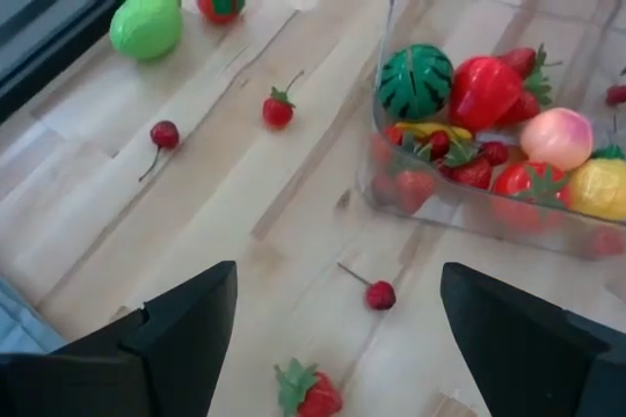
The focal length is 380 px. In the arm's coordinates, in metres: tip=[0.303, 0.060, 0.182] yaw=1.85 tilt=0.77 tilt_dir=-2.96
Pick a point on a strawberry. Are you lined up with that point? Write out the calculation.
Strawberry: pixel (310, 392)
Where the gripper would land, going straight down: (297, 337)
Offset right in the picture ≈ 0.007 m
Offset up in the picture ≈ -0.036 m
Picture right, in the arm's axes = (cos(yaw), sin(yaw)) = (cos(1.85), sin(1.85)) = (-0.276, 0.961)
Picture up, in the arm's axes = (-sin(yaw), cos(yaw)) = (-0.961, -0.276)
Move = offset right × picture right + offset up × picture up = 0.007 × (-0.276, 0.961) + (-0.036) × (-0.961, -0.276) = (0.033, 0.017) m
New position = tip + move = (0.303, 0.060) + (0.033, 0.017) = (0.336, 0.077) m
Distance to move = √(0.033² + 0.017²) = 0.037 m
Lined up (within 0.02 m)? 0.037 ≥ 0.02, so no
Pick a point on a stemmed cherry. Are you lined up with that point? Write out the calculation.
Stemmed cherry: pixel (380, 294)
Where the gripper would land, going straight down: (297, 337)
Offset right in the picture ≈ 0.059 m
Offset up in the picture ≈ 0.028 m
Picture right, in the arm's axes = (cos(yaw), sin(yaw)) = (cos(1.85), sin(1.85)) = (-0.276, 0.961)
Picture up, in the arm's axes = (-sin(yaw), cos(yaw)) = (-0.961, -0.276)
Move = offset right × picture right + offset up × picture up = 0.059 × (-0.276, 0.961) + 0.028 × (-0.961, -0.276) = (-0.043, 0.049) m
New position = tip + move = (0.303, 0.060) + (-0.043, 0.049) = (0.260, 0.109) m
Distance to move = √((-0.043)² + 0.049²) = 0.065 m
Lined up (within 0.02 m)? 0.065 ≥ 0.02, so no
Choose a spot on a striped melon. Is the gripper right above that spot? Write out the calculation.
Striped melon: pixel (416, 79)
Where the gripper would land, going straight down: (297, 337)
Offset right in the picture ≈ 0.085 m
Offset up in the picture ≈ 0.185 m
Picture right, in the arm's axes = (cos(yaw), sin(yaw)) = (cos(1.85), sin(1.85)) = (-0.276, 0.961)
Picture up, in the arm's axes = (-sin(yaw), cos(yaw)) = (-0.961, -0.276)
Move = offset right × picture right + offset up × picture up = 0.085 × (-0.276, 0.961) + 0.185 × (-0.961, -0.276) = (-0.201, 0.031) m
New position = tip + move = (0.303, 0.060) + (-0.201, 0.031) = (0.102, 0.091) m
Distance to move = √((-0.201)² + 0.031²) = 0.203 m
Lined up (within 0.02 m)? 0.203 ≥ 0.02, so no
